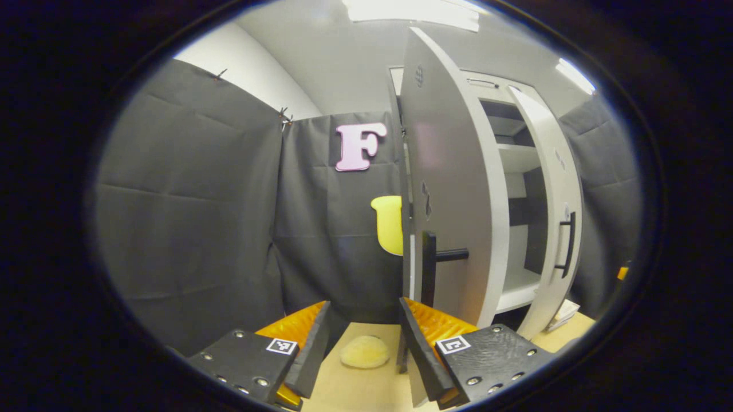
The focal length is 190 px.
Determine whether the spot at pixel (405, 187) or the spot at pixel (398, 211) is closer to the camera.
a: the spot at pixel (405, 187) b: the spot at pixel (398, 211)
a
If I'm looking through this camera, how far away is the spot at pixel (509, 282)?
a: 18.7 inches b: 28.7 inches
a
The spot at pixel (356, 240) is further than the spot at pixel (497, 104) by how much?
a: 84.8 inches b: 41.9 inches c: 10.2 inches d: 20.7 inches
d
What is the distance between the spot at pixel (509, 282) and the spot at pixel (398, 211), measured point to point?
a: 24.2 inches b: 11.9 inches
a
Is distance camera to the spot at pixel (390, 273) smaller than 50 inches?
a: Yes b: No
a
